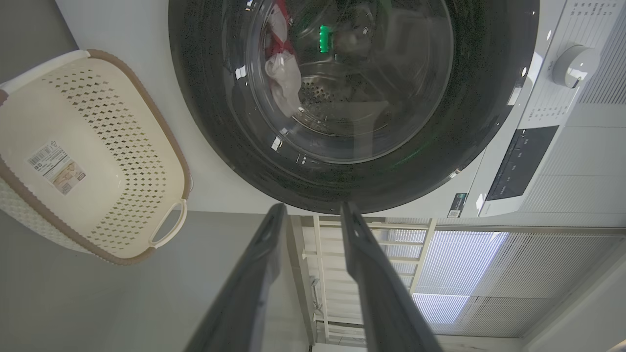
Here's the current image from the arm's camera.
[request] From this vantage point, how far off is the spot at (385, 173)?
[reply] approximately 41.1 cm
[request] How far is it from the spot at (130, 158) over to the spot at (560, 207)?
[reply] approximately 230.3 cm
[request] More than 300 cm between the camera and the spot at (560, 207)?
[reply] no
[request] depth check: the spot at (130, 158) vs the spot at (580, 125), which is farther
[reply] the spot at (580, 125)
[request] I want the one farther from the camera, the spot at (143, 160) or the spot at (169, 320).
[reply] the spot at (169, 320)
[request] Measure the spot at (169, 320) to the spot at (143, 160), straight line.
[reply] approximately 46.0 cm
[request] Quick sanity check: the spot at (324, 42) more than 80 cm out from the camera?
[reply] no
